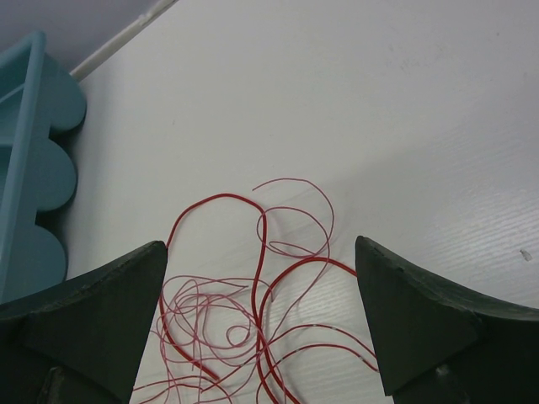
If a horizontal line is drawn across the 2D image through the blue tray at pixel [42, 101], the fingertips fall below it.
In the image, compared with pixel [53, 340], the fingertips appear higher.
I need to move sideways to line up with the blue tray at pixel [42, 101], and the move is 29 cm left.
